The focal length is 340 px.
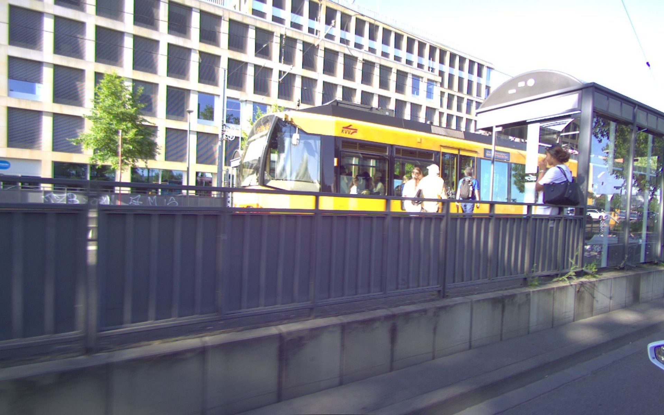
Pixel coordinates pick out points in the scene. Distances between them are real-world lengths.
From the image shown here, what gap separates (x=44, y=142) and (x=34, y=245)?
33591mm

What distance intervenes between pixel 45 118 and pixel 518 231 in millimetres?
34940

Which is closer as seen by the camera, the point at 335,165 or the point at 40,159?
the point at 335,165

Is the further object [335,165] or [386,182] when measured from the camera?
[386,182]

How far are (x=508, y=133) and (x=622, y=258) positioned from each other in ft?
9.38

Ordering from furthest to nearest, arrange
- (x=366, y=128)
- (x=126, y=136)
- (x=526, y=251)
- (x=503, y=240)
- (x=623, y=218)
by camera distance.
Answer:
(x=126, y=136)
(x=366, y=128)
(x=623, y=218)
(x=526, y=251)
(x=503, y=240)

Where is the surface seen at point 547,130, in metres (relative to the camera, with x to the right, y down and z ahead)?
(4.64, -1.66, 7.40)

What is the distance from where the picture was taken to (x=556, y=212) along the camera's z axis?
4330mm

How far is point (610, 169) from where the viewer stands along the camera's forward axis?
5.10 meters

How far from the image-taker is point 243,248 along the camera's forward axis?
2.36m

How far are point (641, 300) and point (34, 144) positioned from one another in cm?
3646

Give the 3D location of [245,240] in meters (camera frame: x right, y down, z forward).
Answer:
(-0.61, 0.20, 2.33)

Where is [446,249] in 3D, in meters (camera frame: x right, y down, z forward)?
(1.11, 0.38, 3.39)

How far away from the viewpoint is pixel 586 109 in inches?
186

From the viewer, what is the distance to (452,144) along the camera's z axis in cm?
1006

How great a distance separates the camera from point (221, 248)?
7.39 feet

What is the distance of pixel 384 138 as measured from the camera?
8775mm

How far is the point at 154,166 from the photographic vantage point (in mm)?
31333

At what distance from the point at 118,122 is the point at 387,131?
21.8 metres

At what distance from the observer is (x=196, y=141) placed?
3305cm

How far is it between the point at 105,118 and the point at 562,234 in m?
25.6

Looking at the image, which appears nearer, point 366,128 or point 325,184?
point 325,184

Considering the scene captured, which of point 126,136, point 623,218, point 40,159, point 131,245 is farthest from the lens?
point 40,159
